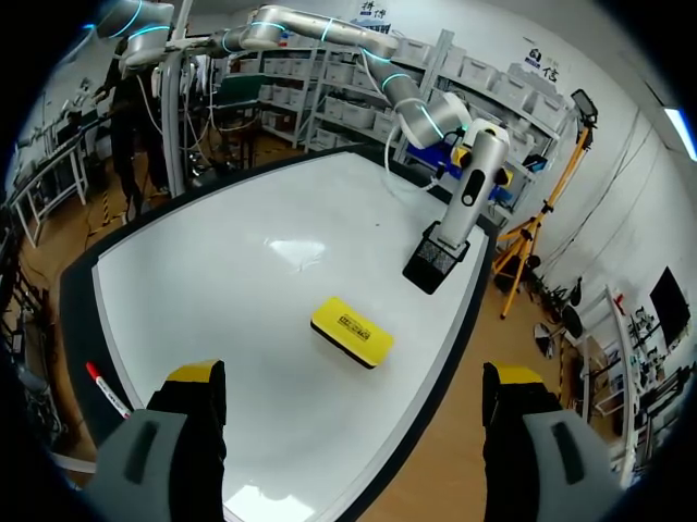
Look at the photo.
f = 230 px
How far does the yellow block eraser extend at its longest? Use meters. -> 0.108 metres
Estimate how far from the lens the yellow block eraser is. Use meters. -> 0.283 metres
